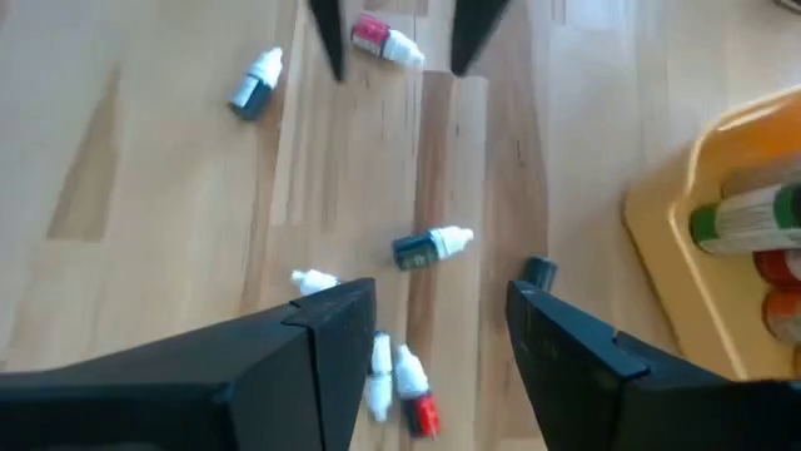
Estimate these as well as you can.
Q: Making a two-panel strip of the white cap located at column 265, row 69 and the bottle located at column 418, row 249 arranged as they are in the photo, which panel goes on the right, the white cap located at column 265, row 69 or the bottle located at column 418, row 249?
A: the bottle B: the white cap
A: A
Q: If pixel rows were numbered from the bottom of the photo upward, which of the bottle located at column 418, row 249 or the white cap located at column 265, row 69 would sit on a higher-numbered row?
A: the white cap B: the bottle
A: A
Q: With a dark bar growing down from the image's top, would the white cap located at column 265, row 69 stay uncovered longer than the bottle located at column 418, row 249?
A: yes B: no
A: B
